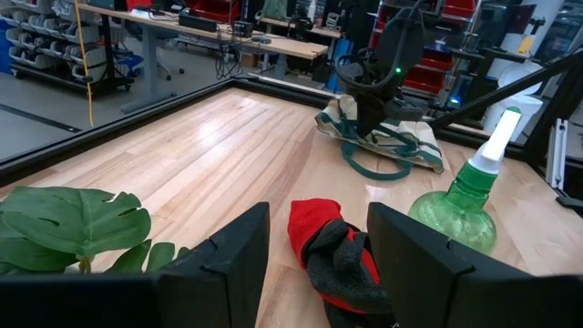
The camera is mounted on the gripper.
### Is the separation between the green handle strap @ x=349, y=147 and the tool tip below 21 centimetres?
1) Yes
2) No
2)

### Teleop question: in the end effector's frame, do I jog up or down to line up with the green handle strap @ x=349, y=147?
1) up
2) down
2)

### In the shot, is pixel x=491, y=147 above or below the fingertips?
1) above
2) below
1)

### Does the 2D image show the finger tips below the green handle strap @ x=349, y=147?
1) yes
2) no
1)

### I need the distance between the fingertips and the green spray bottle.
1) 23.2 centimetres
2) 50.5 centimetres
1)

